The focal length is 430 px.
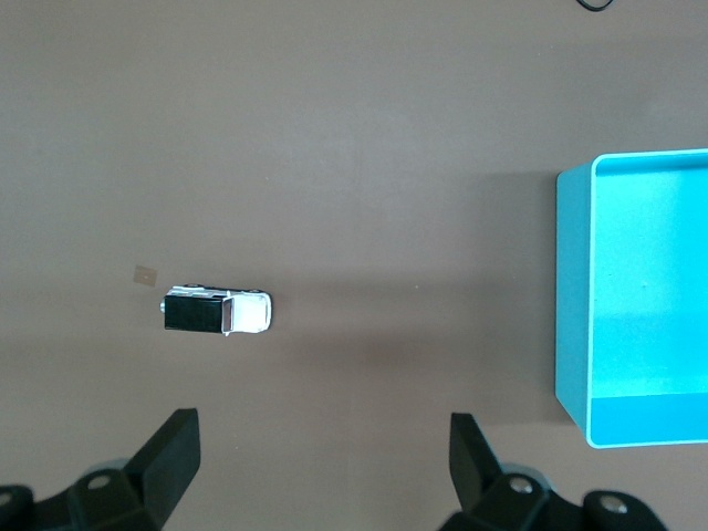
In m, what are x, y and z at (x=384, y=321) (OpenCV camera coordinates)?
(0.036, 0.071, 0.561)

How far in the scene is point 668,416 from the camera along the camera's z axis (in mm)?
518

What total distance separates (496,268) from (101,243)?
1.682 feet

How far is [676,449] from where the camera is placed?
578 millimetres

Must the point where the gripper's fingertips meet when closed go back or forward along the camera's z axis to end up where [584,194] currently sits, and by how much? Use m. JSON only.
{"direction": "forward", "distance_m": 0.288}

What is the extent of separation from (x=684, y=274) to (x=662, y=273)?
28 millimetres

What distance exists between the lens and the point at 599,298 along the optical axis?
0.551 m

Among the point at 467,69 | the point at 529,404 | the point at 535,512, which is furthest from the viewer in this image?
the point at 529,404

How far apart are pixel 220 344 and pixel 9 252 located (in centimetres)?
30.1

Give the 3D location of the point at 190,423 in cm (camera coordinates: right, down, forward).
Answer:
(-5.6, 5.3, 14.3)

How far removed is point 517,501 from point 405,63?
20.31 inches

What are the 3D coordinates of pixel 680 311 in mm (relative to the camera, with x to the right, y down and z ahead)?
(421, 57, 551)

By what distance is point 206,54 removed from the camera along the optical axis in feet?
1.702

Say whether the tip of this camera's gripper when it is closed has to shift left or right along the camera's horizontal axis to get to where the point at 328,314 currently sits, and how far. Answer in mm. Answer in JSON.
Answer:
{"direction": "left", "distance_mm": 27}

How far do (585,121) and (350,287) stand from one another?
0.357m

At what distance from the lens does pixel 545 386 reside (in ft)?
1.868

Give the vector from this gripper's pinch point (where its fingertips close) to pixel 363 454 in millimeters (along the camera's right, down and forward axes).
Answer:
(20, 197, 423)

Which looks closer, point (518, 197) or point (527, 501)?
point (527, 501)

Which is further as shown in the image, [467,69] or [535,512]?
[467,69]

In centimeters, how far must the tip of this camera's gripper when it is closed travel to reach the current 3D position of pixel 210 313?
38.2

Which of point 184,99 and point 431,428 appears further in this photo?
point 431,428

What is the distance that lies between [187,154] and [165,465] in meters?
0.485

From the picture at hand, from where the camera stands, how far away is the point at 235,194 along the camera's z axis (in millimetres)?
542

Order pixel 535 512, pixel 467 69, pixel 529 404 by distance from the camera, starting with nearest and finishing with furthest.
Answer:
pixel 535 512 < pixel 467 69 < pixel 529 404

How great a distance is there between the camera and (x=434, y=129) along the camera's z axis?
1.728 ft

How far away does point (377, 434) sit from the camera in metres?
0.582

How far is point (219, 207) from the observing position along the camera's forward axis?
1.788 ft
